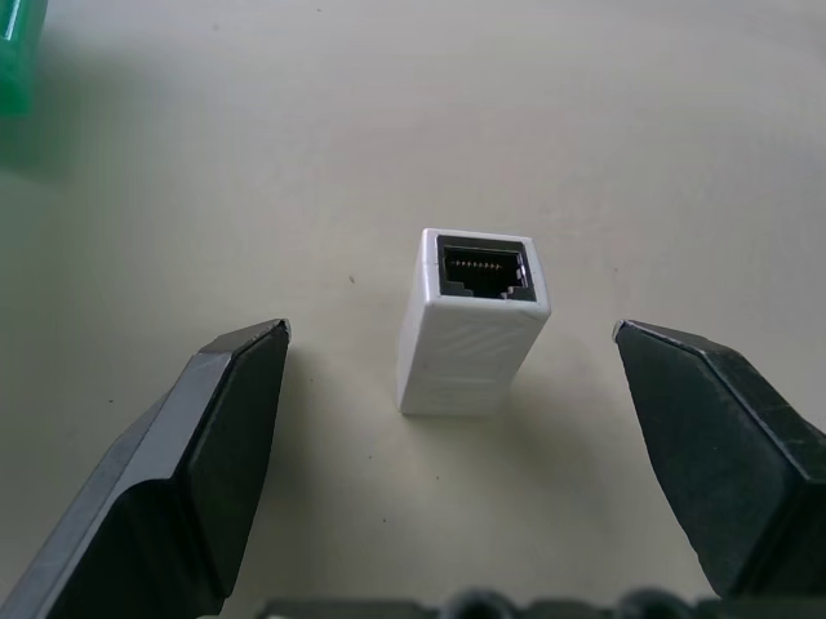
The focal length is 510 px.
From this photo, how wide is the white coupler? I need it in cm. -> 2.4
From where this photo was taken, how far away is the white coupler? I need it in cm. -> 8.5
